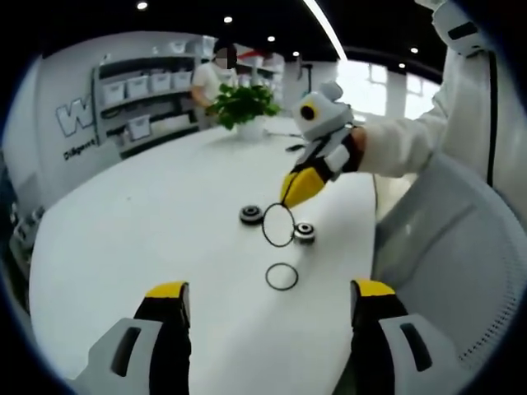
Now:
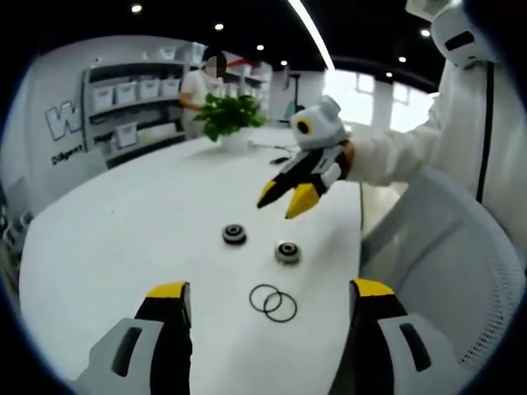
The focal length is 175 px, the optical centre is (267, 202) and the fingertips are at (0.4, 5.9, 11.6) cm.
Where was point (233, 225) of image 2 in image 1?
[250, 206]
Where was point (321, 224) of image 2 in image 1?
[336, 207]
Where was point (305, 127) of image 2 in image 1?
[310, 112]
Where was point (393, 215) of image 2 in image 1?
[405, 200]
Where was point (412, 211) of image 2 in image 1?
[424, 196]
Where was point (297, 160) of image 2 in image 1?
[313, 148]
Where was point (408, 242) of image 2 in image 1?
[421, 227]
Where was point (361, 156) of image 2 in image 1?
[374, 142]
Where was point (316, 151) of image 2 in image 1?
[324, 137]
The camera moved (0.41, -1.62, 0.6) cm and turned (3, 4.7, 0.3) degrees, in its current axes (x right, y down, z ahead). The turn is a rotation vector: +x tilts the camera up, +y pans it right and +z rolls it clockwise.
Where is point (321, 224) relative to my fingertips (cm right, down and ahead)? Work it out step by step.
Match in image 1: (336, 207)
Lens distortion: small
Corrected for the turn = (336, 207) rotated by (-3, -4.7, -0.3) degrees = (320, 216)
Shift in y = 216 - 224 = -8 px, too small to triangulate
Depth ~ 35.8 cm
Right of the camera ~ 11.5 cm
Down from the camera ~ 4.7 cm
From the fingertips = (right, down, depth) - fingertips = (11.5, 4.7, 35.8) - (0.4, 5.9, 11.6) = (11.1, -1.2, 24.2) cm
Between the fingers? no
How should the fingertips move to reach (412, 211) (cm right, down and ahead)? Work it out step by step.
Match in image 1: (424, 196)
Lens distortion: too large to triangulate
Depth ~ 21.3 cm
Right of the camera ~ 23.5 cm
Down from the camera ~ 1.4 cm
From the fingertips = (right, down, depth) - fingertips = (23.5, 1.4, 21.3) - (0.4, 5.9, 11.6) = (23.1, -4.5, 9.7) cm
Between the fingers? no
